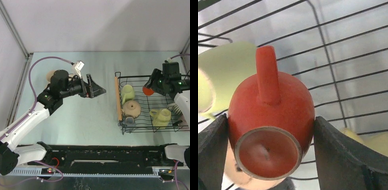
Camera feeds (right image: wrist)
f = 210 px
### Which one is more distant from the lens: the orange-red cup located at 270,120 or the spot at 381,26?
The spot at 381,26

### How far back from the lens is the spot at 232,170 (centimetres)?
25 centimetres

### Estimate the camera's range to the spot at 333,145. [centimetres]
10 centimetres

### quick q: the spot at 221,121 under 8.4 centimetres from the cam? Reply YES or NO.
NO

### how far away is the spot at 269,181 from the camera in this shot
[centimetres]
25 centimetres

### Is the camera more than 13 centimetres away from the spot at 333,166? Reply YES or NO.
NO

